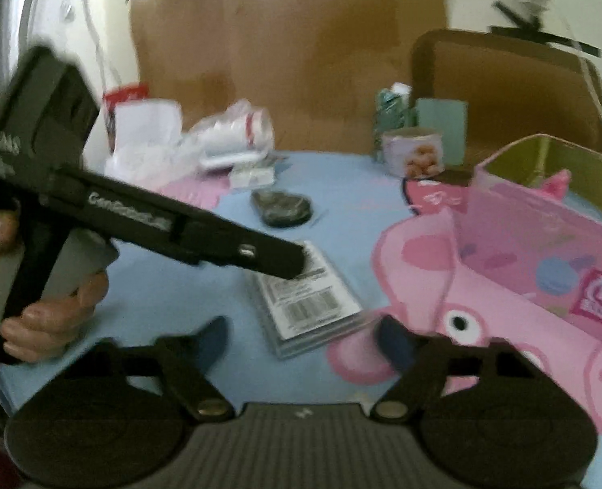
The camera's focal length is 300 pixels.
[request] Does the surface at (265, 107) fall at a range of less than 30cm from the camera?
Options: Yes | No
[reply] No
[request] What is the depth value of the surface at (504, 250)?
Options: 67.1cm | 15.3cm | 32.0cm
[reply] 15.3cm
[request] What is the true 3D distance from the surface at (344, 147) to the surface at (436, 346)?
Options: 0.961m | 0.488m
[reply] 0.488m
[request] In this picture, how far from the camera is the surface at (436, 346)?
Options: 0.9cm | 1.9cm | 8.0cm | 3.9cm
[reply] 8.0cm
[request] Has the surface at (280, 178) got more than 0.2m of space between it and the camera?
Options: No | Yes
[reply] Yes
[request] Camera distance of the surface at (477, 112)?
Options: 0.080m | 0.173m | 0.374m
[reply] 0.374m
